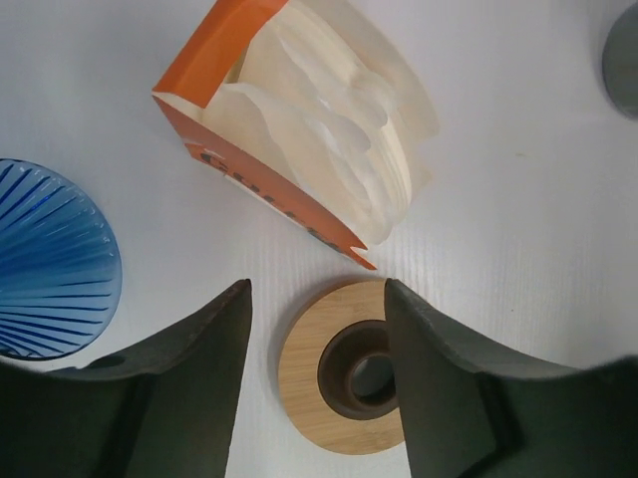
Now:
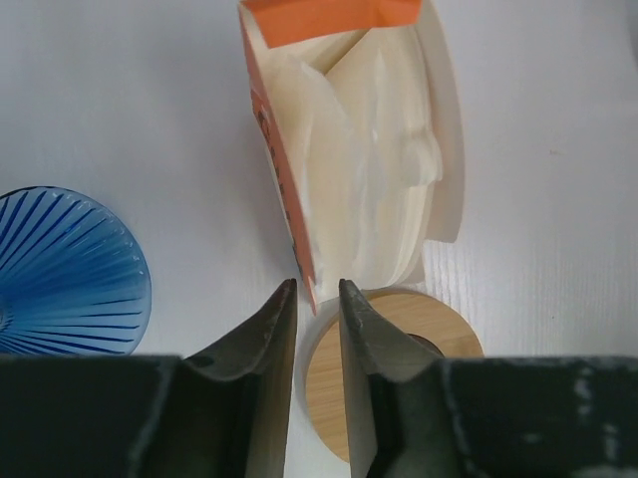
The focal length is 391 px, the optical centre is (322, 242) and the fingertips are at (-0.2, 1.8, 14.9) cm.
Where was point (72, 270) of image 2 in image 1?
[37, 249]
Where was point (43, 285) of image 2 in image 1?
[5, 263]
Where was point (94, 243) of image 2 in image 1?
[62, 222]
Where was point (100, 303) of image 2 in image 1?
[66, 284]
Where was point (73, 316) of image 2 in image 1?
[37, 296]
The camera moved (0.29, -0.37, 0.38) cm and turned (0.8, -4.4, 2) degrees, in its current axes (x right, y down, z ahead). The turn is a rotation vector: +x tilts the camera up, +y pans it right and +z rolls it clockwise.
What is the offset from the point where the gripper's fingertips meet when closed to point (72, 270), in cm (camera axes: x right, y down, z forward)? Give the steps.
In image 1: (37, 249)
Lens distortion: small
With the camera's turn undone = (37, 249) rotated by (-0.8, 4.4, -2) degrees = (81, 263)
Parallax in x = 81 − 72 = 9 px, too small to triangulate
Depth ≈ 21.8 cm
Right of the camera ≈ -14.1 cm
Down from the camera ≈ 1.6 cm
Offset = (right, down, depth) − fingertips = (-14.1, 1.6, 21.8) − (-0.2, 1.8, 14.9) = (-13.9, -0.2, 6.9) cm
Between the fingers? no
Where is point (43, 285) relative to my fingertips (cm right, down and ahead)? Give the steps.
In image 1: (5, 263)
Lens distortion: small
With the camera's turn undone = (5, 263) rotated by (-0.8, 4.4, -2) degrees = (53, 277)
Parallax in x = 53 − 43 = 10 px
Pixels from centre = 53 − 322 = -269 px
Depth = (focal length × move right − pixels from centre × move ahead) ÷ parallax = (391 × 0.29 − (-269) × 0.38) ÷ 10 = (113.39 − (-102.22)) ÷ 10 = 215.61 ÷ 10 = 21.6 cm
Right of the camera ≈ -15.7 cm
Down from the camera ≈ 2.4 cm
Offset = (right, down, depth) − fingertips = (-15.7, 2.4, 21.6) − (-0.2, 1.8, 14.9) = (-15.5, 0.6, 6.7) cm
Between the fingers? no
